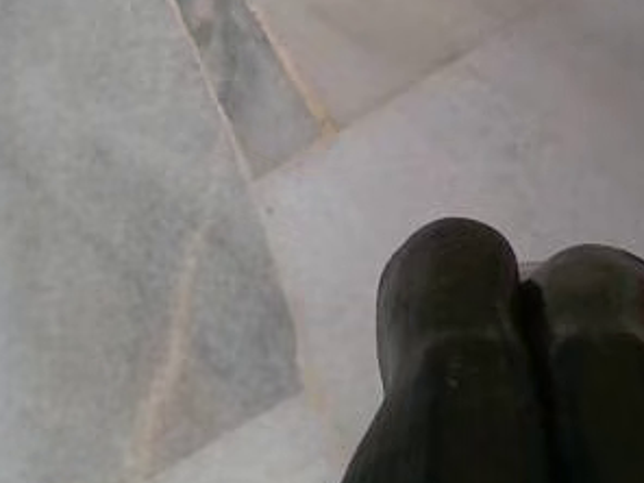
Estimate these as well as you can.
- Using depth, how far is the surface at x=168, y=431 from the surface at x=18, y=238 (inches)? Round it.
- 6in
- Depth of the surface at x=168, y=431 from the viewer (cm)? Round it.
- 54cm
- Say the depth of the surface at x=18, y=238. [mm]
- 560mm
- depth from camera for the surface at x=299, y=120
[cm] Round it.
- 56cm
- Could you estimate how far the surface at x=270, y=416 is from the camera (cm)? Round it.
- 53cm
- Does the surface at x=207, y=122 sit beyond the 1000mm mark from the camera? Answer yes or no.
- No
